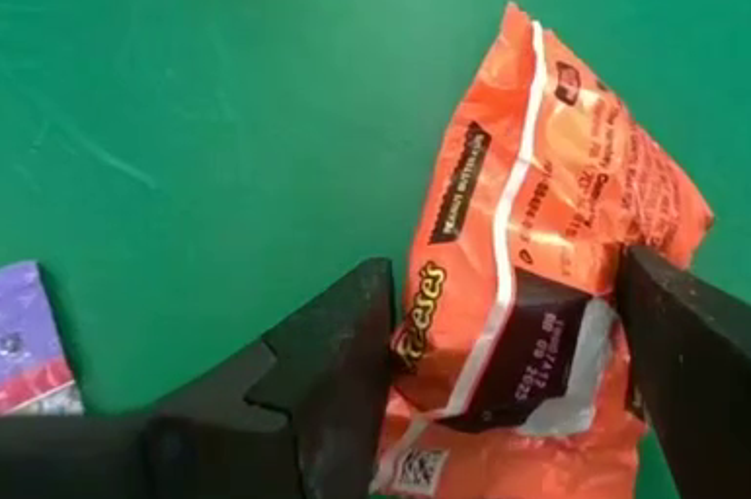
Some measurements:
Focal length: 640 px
in-plane offset from the gripper's centerline to the orange candy (cm; count right and down as positive):
[0.4, -1.2]
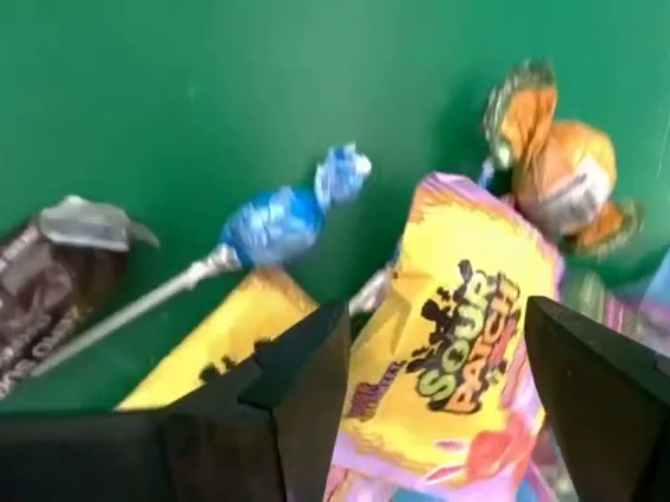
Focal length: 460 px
in-plane offset from the gripper's centerline to the orange sweet (cm; count right and down as positive):
[3.9, -3.3]
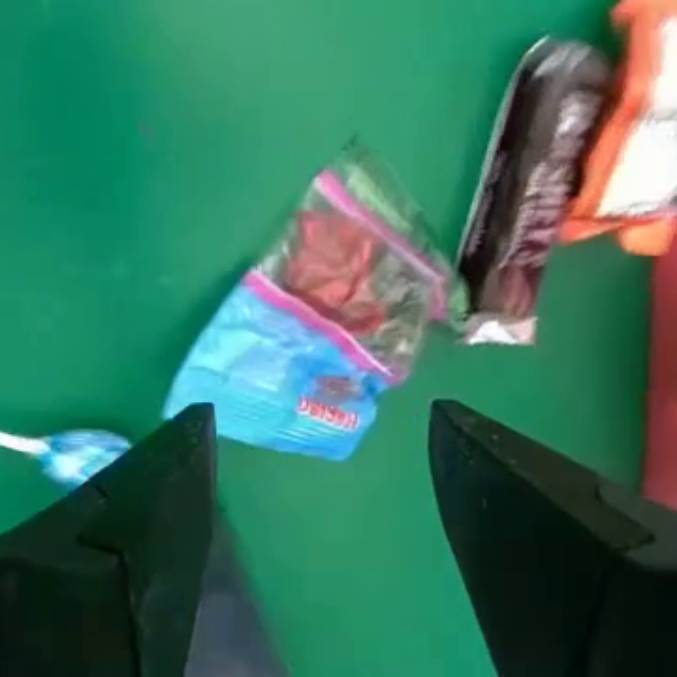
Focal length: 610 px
in-plane offset from the gripper's centerline to the lollipop (cm; count right and down as positive):
[-6.4, 3.8]
